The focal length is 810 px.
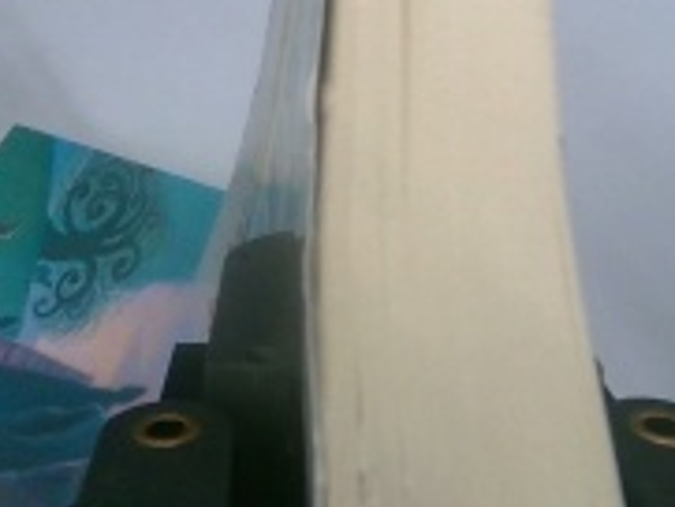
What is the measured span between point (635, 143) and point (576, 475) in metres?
0.377

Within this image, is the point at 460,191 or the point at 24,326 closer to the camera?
the point at 460,191

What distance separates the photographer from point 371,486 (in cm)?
6.1

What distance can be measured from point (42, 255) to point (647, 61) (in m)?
0.321

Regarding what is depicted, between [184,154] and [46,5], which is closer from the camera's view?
[184,154]

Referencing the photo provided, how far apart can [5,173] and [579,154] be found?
0.279m

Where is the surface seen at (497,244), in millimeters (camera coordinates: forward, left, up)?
(71, -14, 1)

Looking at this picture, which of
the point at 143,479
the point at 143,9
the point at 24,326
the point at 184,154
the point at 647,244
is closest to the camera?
the point at 143,479

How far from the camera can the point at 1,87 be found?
0.456 m

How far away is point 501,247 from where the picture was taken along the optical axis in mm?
71

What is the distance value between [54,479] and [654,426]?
27.6cm

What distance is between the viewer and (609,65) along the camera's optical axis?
43.5cm

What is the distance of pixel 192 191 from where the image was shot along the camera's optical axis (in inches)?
14.25

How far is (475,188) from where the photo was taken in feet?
0.239

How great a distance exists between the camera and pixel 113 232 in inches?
13.96

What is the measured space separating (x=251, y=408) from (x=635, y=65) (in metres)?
0.406

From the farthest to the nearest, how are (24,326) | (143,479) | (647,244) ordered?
(647,244) → (24,326) → (143,479)

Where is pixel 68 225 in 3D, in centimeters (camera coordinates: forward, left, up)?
(35.8, 12.1, 1.3)

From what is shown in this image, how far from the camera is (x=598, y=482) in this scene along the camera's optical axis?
0.208 feet

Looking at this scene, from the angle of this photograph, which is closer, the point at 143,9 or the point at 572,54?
the point at 572,54

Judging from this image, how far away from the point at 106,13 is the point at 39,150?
5.44 inches

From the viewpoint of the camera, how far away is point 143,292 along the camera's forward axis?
0.340m

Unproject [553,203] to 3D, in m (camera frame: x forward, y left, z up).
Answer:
(0.073, -0.019, 0.005)
